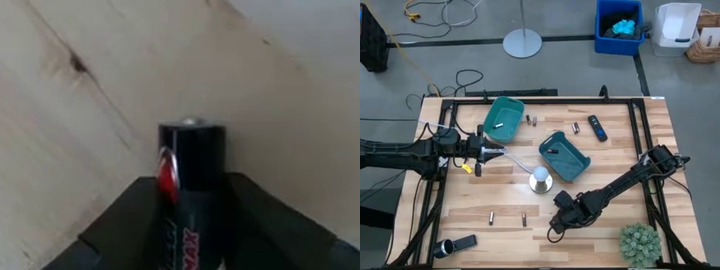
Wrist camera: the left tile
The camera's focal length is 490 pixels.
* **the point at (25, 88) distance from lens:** 0.085 meters
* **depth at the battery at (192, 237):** 0.083 meters
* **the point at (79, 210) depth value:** 0.088 meters
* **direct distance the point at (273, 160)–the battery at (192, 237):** 0.019 meters
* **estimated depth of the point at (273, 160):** 0.083 meters
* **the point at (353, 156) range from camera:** 0.081 meters
